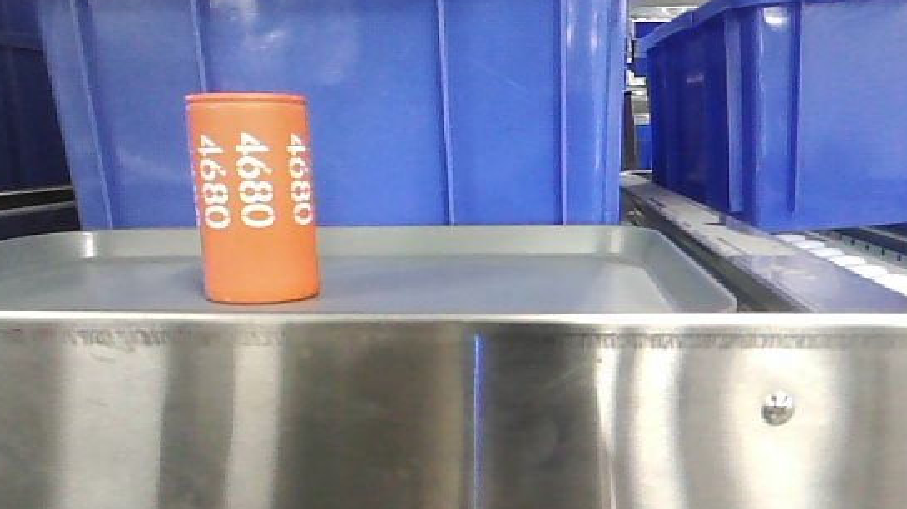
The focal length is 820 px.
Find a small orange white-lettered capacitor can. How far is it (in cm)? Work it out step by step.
Position in the image: (252, 160)
Edges: (197, 202), (313, 191)
Size in the image = √((313 - 197)² + (202 - 191)²) = 117 px
Physical size ≈ 4.5 cm
Depth = focal length · physical size / size in the image = 820 · 4.5 / 117 = 31.5 cm
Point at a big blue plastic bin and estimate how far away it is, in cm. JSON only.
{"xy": [817, 105], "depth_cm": 59.9}
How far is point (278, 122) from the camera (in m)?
0.319
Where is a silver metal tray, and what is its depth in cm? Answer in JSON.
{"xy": [430, 268], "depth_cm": 43.1}
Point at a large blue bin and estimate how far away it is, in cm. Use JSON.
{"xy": [22, 155], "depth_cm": 81.9}
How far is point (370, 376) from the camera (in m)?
0.236
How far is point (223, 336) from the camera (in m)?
0.232
